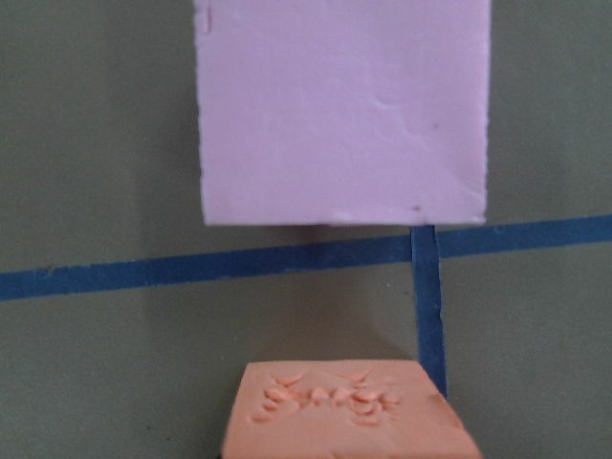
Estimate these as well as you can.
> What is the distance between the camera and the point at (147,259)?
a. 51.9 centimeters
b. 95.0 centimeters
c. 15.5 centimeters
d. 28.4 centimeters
c. 15.5 centimeters
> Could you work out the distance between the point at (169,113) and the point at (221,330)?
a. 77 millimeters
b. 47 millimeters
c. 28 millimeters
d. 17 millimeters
a. 77 millimeters
